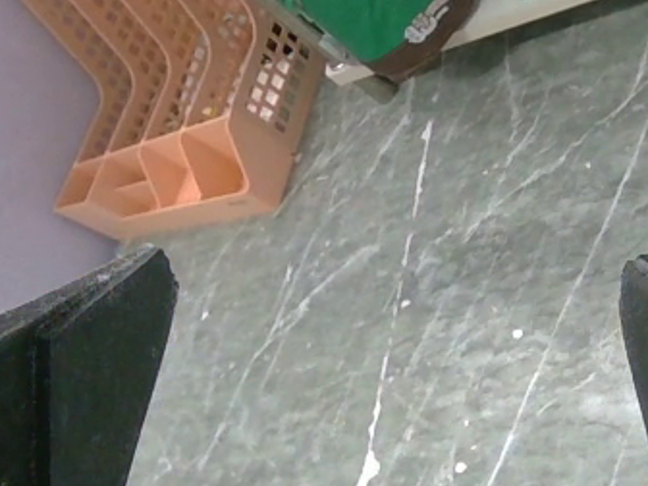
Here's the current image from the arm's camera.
I need to know if pixel (56, 20) is closer than 200 cm to the camera. Reply YES or NO.
Answer: YES
From where this photo was taken, how far away is pixel (467, 255) (cm)?
Answer: 57.4 cm
checking depth order, pixel (510, 365) or pixel (186, 37) nearer the camera?
Answer: pixel (510, 365)
